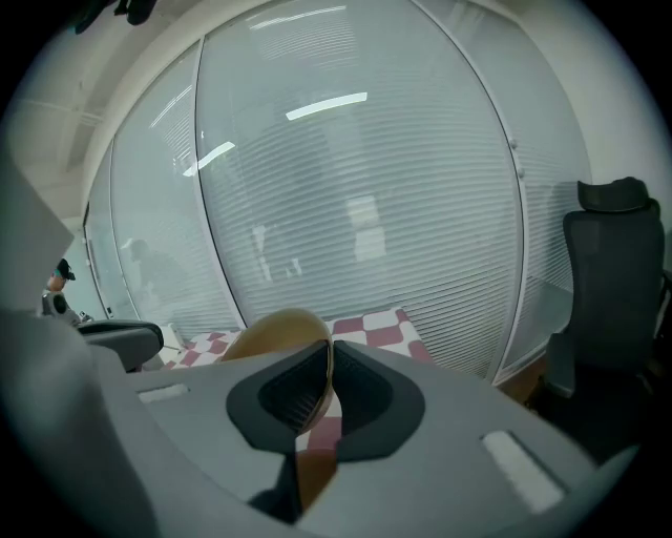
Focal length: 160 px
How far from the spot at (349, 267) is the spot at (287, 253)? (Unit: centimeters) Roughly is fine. 19 centimeters
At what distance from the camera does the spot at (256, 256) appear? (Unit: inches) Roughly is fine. 18 inches
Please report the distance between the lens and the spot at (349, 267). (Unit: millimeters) 448 millimeters
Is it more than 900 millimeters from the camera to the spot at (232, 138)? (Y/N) N
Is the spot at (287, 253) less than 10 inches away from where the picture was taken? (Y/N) N
